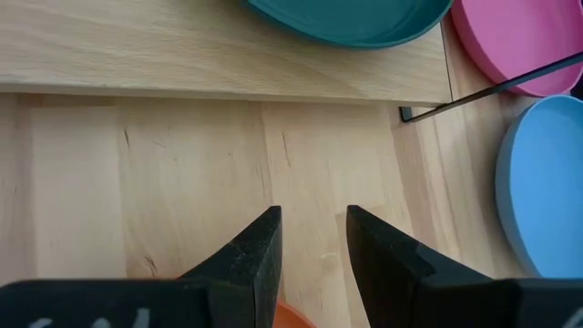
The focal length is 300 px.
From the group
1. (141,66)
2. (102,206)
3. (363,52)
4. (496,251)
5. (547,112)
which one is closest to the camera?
(141,66)

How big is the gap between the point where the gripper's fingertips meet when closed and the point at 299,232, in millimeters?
102

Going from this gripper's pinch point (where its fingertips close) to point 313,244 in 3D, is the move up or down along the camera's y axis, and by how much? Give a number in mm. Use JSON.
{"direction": "down", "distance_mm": 37}

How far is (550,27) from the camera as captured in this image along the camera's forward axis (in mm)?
347

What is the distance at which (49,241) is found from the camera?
156 millimetres

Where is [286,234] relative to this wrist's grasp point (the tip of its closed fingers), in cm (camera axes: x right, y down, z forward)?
(-1.3, 2.9, 9.4)

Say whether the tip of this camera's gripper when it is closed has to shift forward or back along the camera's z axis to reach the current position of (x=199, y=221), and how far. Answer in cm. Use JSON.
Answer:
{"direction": "forward", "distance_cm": 7.5}

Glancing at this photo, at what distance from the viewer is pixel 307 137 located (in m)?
0.220

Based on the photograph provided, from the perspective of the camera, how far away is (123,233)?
0.553ft

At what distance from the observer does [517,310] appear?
37mm

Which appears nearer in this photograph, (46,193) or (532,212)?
(46,193)

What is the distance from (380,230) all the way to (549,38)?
0.419m

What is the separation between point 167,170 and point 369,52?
0.491ft

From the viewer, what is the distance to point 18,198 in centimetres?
15.3

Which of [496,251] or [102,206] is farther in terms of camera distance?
[496,251]

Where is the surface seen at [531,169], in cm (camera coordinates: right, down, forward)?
(25.3, 0.3, 30.6)

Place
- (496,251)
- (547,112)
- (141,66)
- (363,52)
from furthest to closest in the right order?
(547,112) → (496,251) → (363,52) → (141,66)

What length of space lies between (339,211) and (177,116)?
0.131 m

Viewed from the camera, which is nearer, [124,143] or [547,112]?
[124,143]

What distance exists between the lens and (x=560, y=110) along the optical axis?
1.052 ft

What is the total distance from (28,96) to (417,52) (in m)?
0.243

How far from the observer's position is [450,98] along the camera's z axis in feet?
0.709

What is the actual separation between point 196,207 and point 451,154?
0.228 meters

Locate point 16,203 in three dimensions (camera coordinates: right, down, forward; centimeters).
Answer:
(-14.3, 2.0, 15.3)

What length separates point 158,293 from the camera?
0.116 ft

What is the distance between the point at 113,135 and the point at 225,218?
8.3 cm

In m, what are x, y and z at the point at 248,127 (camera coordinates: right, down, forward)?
(-0.029, -0.027, 0.204)
